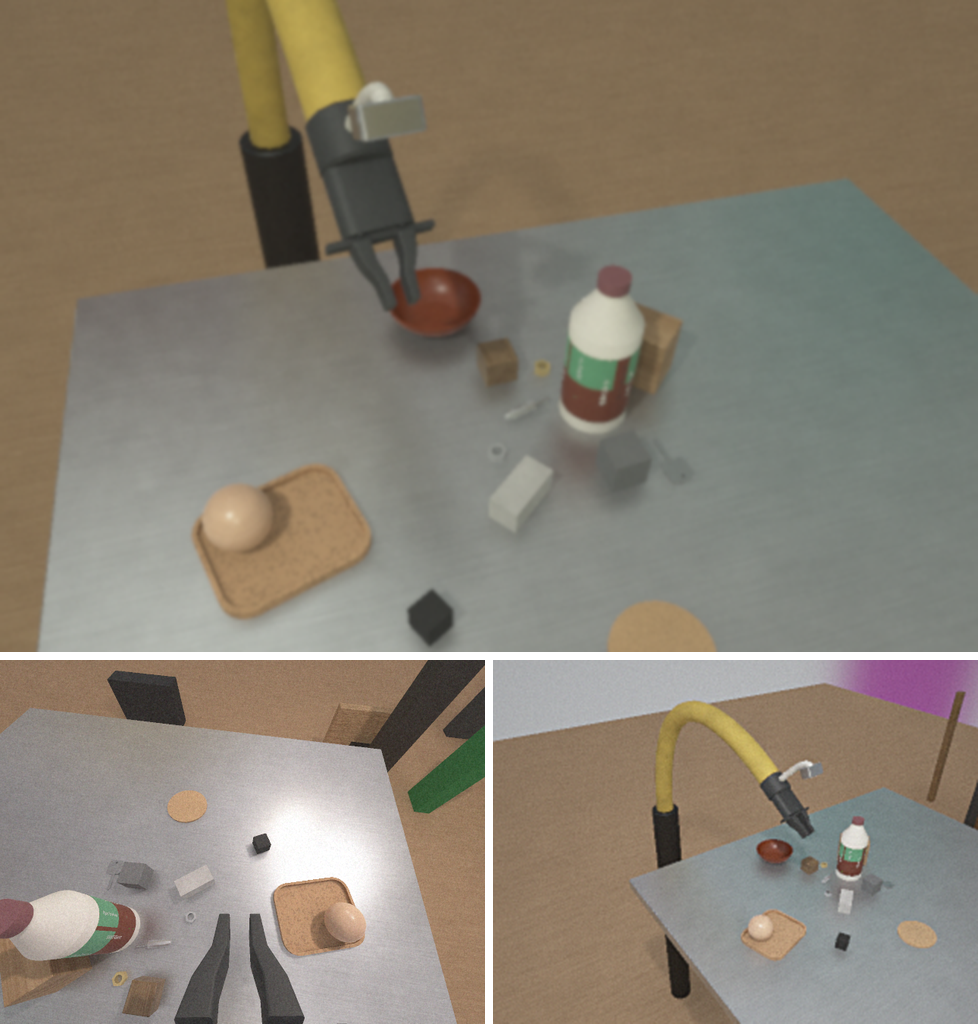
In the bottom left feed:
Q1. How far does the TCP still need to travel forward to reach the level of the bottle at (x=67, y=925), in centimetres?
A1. 4.3 centimetres

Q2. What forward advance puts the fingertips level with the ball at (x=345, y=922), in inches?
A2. 3.9 inches

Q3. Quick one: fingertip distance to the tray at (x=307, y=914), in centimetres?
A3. 23.4 centimetres

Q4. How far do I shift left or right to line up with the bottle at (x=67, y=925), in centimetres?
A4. left 16.9 centimetres

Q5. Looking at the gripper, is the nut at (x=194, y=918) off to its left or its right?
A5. left

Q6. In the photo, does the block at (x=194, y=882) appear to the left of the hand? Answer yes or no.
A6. yes

